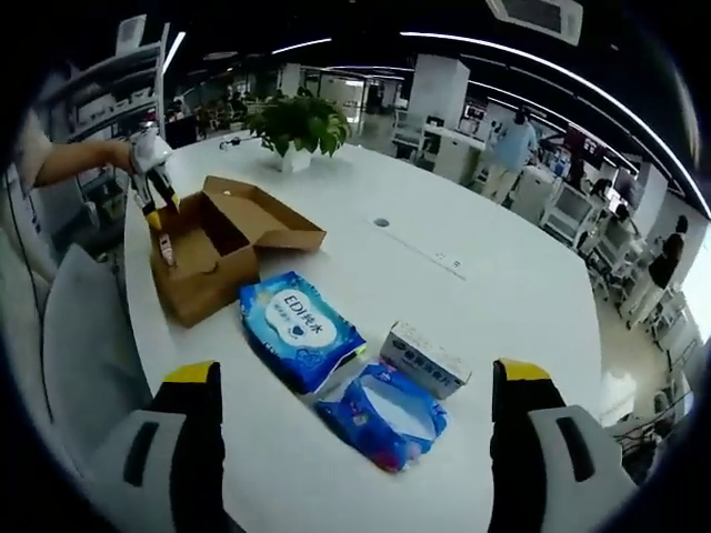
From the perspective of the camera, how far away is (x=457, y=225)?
63.3cm

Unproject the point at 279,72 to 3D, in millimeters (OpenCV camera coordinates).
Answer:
(-2092, -5150, 4548)

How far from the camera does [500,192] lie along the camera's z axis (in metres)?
2.24

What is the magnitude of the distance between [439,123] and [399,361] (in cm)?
526.1

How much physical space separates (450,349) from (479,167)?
3.09m

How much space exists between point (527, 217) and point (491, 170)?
0.71 meters

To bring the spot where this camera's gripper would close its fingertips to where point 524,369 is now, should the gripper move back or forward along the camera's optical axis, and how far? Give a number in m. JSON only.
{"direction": "back", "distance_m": 0.049}

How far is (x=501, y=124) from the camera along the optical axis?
1829mm

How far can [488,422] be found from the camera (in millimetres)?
235

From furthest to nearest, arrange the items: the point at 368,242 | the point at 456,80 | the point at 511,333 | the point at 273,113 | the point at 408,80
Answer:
the point at 408,80 → the point at 456,80 → the point at 273,113 → the point at 368,242 → the point at 511,333

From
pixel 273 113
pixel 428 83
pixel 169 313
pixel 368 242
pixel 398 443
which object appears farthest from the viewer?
pixel 428 83

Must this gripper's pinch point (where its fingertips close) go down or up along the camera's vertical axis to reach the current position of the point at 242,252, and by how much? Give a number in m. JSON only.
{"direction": "up", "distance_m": 0.070}

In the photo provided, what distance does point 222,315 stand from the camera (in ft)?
1.07

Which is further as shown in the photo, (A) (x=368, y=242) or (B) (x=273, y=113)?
(B) (x=273, y=113)

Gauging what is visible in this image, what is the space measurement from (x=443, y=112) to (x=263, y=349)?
18.405 ft

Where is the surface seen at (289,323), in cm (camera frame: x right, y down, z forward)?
(-8.8, 8.1, 29.2)

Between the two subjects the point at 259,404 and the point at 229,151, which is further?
the point at 229,151

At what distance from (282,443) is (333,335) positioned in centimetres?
15.9

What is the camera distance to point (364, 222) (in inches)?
22.82

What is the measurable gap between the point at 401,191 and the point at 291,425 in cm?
73.4

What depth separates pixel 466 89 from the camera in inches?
159.90

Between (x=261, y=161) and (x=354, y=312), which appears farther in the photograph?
(x=261, y=161)

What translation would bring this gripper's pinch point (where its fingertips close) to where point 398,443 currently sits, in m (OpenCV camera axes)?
(0.030, 0.122, 0.049)

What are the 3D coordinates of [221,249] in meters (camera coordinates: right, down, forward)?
(-0.285, -0.028, 0.438)

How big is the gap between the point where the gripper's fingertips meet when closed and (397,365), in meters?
0.19

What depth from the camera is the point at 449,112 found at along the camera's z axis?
418.5cm

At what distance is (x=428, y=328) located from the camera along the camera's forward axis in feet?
1.18
